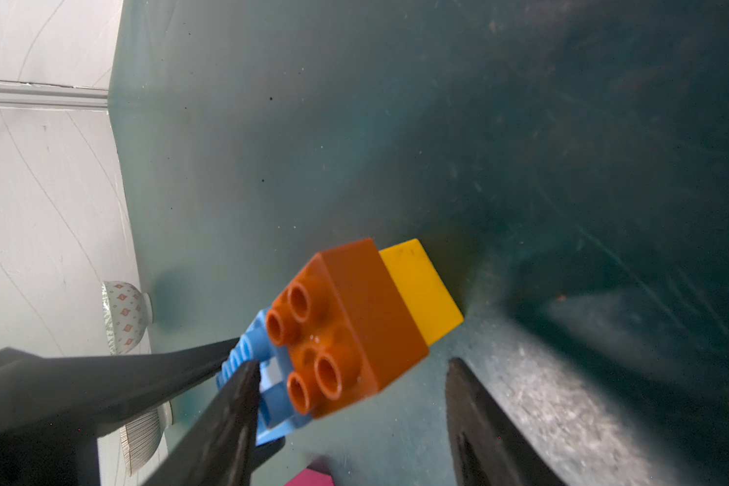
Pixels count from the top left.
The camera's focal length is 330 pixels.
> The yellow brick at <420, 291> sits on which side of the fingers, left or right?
right
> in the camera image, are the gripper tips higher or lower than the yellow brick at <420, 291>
lower
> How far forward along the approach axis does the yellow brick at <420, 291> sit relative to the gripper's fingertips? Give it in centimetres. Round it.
3 centimetres
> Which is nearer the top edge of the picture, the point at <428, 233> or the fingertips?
the point at <428, 233>
